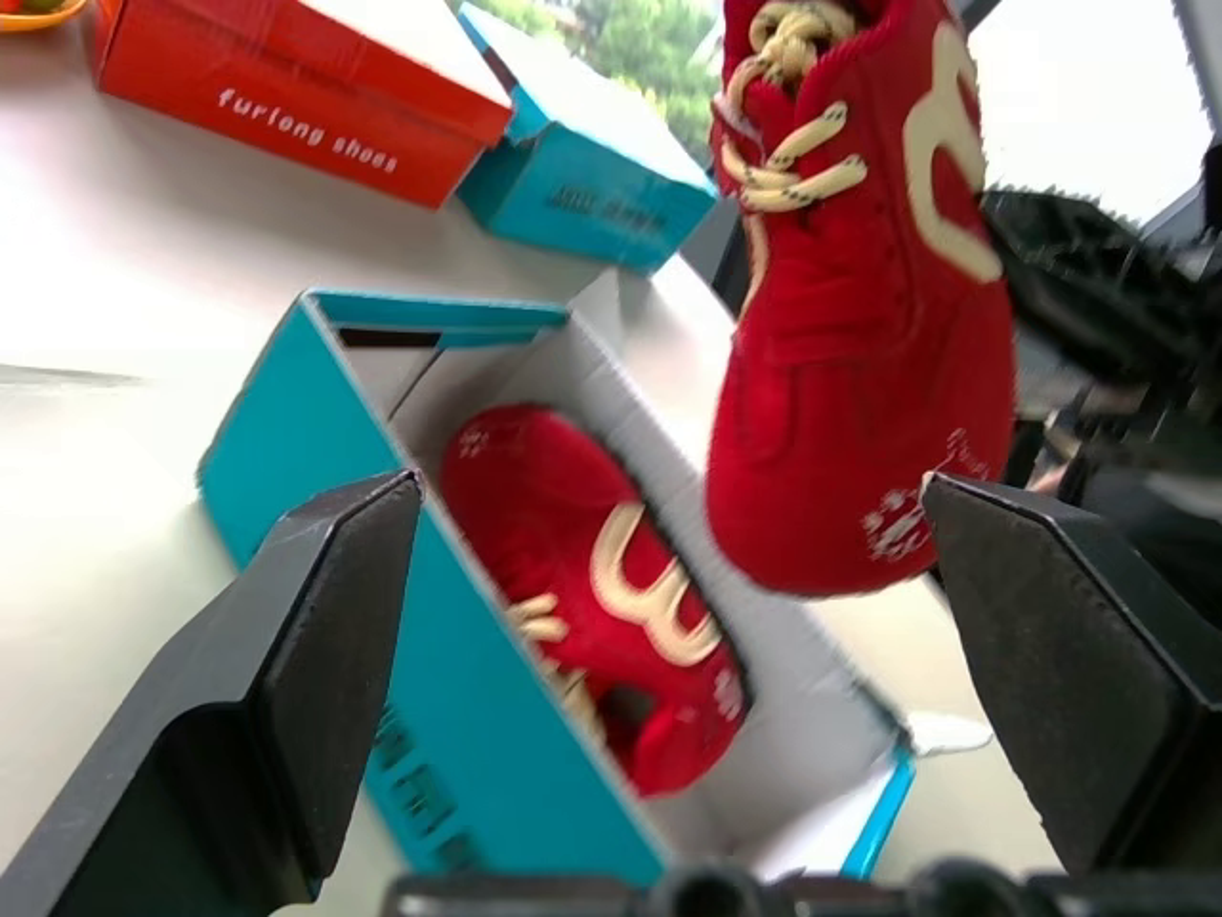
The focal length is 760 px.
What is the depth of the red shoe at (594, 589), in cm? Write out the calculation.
Physical span ≈ 15.4 cm
Endpoints: (487, 412), (705, 771)
Span in the image = √((705 - 487)² + (771 - 412)²) = 420 px
Depth = focal length × physical span / span in the image = 760 × 15.4 / 420 = 27.9 cm
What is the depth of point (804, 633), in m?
0.28
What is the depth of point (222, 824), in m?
0.06
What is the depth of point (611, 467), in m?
0.29
